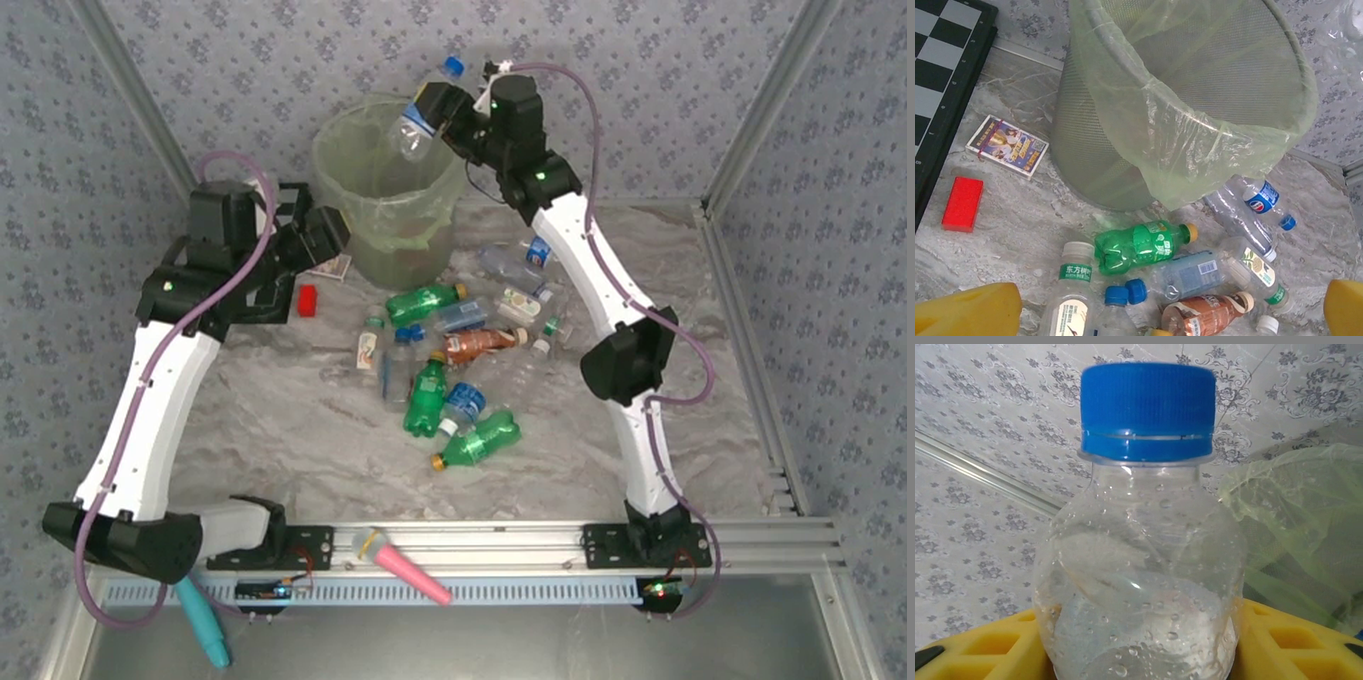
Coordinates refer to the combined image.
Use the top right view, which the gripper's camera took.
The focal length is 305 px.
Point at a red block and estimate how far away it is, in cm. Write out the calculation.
Pixel: (962, 203)
Endpoints: (955, 231), (969, 177)
Apparent size = √((969 - 955)² + (231 - 177)²) = 56 px
True size ≈ 6.4 cm
Distance = focal length × true size / apparent size = 305 × 6.4 / 56 = 34.9 cm
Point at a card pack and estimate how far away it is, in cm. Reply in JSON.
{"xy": [1007, 145], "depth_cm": 41.7}
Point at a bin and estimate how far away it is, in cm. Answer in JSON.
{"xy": [1225, 130], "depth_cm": 22.7}
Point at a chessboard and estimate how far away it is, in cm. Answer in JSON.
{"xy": [946, 67], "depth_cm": 39.3}
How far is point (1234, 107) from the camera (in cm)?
42.9
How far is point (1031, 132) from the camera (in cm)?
45.9
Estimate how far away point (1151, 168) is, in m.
0.24
